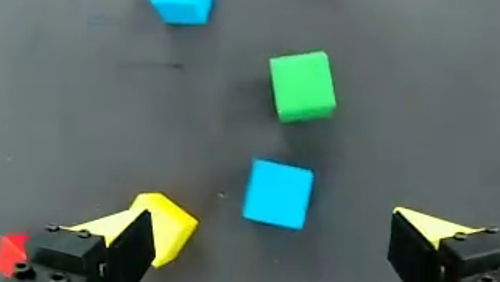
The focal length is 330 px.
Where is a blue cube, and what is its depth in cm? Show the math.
Location: (279, 193)
Opposite edges: (246, 188), (310, 201)
Size in the image = √((310 − 246)² + (201 − 188)²) = 65 px
Physical size ≈ 3.2 cm
Distance from the camera = focal length × physical size ÷ size in the image = 330 × 3.2 ÷ 65 = 16.2 cm
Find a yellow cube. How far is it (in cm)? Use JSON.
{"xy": [164, 226], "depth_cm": 15.9}
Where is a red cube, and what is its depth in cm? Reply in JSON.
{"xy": [13, 254], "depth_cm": 15.3}
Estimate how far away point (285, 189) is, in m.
0.157
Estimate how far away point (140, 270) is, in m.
0.093
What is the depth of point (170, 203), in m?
0.183
